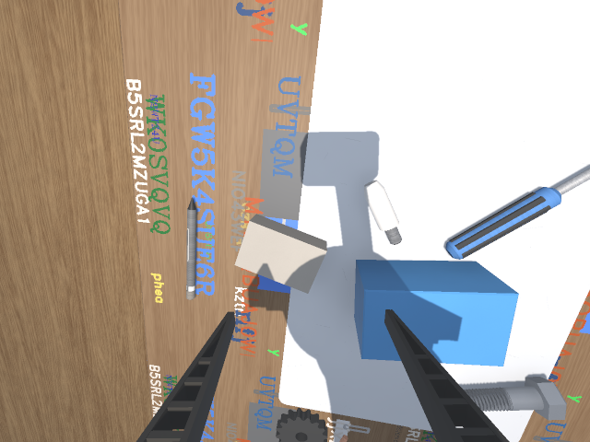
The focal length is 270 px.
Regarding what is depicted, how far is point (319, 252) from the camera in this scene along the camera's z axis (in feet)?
0.618

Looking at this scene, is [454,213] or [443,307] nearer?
[443,307]

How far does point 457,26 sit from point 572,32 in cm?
6.5

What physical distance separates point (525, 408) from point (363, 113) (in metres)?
0.255

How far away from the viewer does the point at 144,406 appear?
149.5 centimetres

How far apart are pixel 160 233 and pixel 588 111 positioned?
31.0 centimetres

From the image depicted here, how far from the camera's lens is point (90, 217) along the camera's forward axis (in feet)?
3.970

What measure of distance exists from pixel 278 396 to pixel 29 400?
2240mm

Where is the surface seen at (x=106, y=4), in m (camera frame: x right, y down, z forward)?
(-0.685, -0.789, 0.968)

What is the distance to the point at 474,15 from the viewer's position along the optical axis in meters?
0.159

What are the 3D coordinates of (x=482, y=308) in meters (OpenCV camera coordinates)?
(0.111, 0.052, 0.158)

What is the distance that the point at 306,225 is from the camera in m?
0.206

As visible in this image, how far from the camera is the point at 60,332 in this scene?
141.5 centimetres

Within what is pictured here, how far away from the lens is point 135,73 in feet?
0.621

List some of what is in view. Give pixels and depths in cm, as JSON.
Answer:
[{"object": "screwdriver", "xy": [511, 217], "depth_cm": 17.4}, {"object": "block", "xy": [281, 253], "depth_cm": 19.2}, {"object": "plug", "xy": [383, 211], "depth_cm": 18.2}, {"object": "pen", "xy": [191, 250], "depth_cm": 21.5}, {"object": "bolt", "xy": [523, 398], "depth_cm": 20.6}, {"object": "gear", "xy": [301, 427], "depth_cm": 25.0}]

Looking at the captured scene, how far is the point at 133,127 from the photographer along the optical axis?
200 millimetres

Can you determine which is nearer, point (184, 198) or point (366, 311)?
point (366, 311)

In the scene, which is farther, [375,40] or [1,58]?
[1,58]
